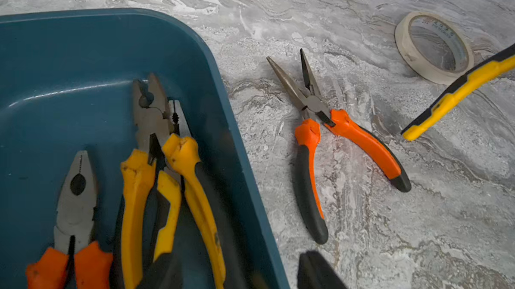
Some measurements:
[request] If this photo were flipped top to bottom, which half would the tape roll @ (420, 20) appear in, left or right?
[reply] Right.
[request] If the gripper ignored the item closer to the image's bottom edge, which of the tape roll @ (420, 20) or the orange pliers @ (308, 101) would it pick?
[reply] The tape roll.
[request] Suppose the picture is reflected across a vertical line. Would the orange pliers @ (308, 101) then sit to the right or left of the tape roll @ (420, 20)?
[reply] Right.
